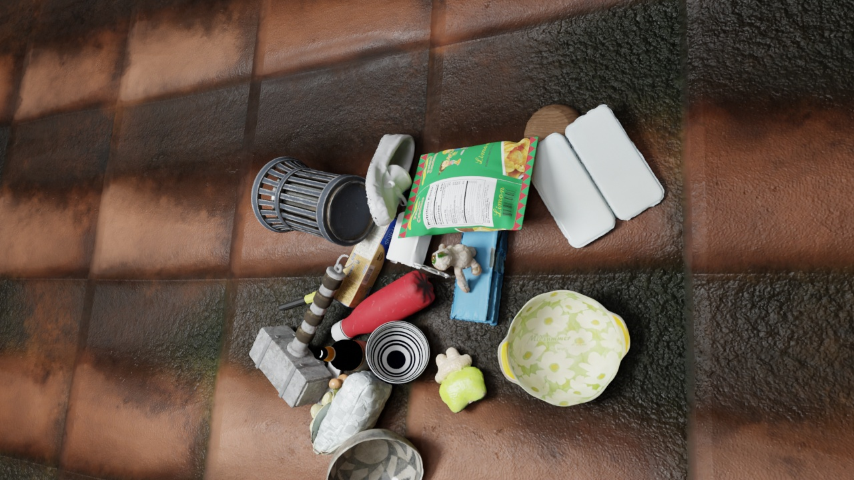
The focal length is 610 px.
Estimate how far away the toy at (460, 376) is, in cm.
113.2
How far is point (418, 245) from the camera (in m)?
1.148
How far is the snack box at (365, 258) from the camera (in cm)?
126.1
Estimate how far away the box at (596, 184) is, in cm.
109.3
